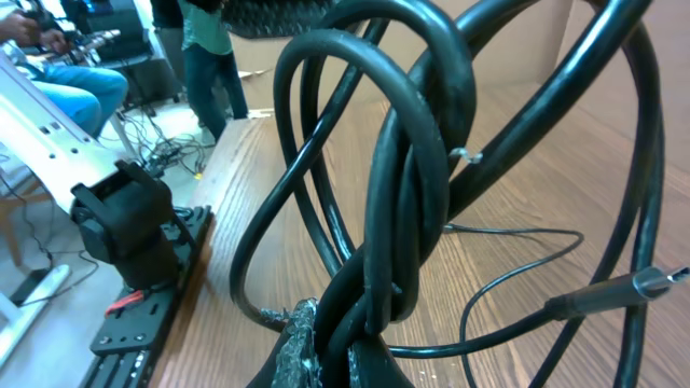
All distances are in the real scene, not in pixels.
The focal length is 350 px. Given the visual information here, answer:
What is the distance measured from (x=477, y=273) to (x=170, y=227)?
41.6 cm

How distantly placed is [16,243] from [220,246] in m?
1.93

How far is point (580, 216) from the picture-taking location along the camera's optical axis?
0.48 metres

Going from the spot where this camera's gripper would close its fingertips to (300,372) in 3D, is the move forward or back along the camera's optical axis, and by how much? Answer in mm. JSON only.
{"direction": "back", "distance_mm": 36}

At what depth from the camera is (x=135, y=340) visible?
36.2 cm

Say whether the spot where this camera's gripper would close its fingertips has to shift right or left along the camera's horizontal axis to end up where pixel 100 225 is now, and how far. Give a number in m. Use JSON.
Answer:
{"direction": "left", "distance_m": 0.233}

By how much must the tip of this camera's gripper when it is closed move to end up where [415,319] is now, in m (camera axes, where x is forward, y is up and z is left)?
(0.283, -0.103, -0.079)

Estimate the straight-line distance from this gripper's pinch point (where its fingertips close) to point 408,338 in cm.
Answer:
29.7

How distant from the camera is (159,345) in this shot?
1.214 feet

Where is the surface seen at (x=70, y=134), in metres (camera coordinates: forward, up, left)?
(0.341, 0.057, 0.268)

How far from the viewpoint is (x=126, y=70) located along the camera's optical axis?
311.4 centimetres

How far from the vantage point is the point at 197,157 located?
2.53m

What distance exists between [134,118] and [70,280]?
75.79 inches

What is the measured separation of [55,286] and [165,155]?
1.28 metres

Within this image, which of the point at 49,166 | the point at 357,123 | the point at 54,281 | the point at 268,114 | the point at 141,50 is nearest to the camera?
the point at 49,166

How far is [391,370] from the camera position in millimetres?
60

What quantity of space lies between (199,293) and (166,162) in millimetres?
2380

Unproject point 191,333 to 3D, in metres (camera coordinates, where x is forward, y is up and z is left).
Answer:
(0.390, -0.159, 0.169)

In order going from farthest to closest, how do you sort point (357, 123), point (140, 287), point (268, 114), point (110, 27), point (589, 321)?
point (110, 27) > point (268, 114) > point (357, 123) > point (140, 287) > point (589, 321)

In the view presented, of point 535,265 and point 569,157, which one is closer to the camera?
point 535,265

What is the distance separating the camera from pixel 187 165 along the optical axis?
8.052ft

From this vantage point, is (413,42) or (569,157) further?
(413,42)

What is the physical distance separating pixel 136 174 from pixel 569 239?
521 mm

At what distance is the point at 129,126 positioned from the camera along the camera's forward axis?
2927 millimetres

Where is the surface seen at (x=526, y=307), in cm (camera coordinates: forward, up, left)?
(37.5, -12.5, -19.9)

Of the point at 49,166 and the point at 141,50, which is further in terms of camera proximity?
the point at 141,50

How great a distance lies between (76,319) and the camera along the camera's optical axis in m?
1.38
